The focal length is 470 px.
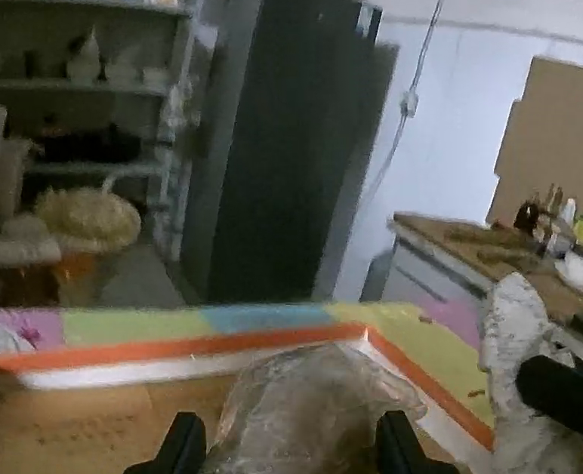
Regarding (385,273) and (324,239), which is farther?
(324,239)

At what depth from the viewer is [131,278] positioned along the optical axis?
107.4 centimetres

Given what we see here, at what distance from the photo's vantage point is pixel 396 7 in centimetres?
206.9

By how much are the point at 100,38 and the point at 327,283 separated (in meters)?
1.68

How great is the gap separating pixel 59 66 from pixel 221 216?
3.137 ft

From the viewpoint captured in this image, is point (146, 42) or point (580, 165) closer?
point (580, 165)

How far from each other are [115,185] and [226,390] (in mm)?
1808

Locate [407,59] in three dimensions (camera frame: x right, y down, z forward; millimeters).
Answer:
(530, -842, 2007)

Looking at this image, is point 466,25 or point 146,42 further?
point 146,42

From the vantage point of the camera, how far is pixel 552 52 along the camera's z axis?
1.37 m

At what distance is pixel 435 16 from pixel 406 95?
40.6cm

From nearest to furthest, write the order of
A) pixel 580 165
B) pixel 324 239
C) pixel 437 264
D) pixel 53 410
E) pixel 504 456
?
pixel 504 456 < pixel 53 410 < pixel 437 264 < pixel 580 165 < pixel 324 239

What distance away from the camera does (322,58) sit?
184.3 cm

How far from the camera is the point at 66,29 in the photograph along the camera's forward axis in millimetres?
1717

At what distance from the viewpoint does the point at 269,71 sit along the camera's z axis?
177.8 cm

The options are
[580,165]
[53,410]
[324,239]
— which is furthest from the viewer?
[324,239]

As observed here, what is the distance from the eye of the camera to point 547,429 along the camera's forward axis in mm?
138

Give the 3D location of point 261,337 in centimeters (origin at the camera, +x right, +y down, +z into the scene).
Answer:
(-2.2, 7.4, 33.6)

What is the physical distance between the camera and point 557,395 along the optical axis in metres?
0.13

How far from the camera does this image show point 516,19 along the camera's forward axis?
1489 millimetres

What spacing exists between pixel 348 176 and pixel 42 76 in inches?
59.20

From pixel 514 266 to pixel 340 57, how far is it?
1222 mm

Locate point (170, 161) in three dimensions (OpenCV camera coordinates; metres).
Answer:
(-0.517, -0.331, 1.933)
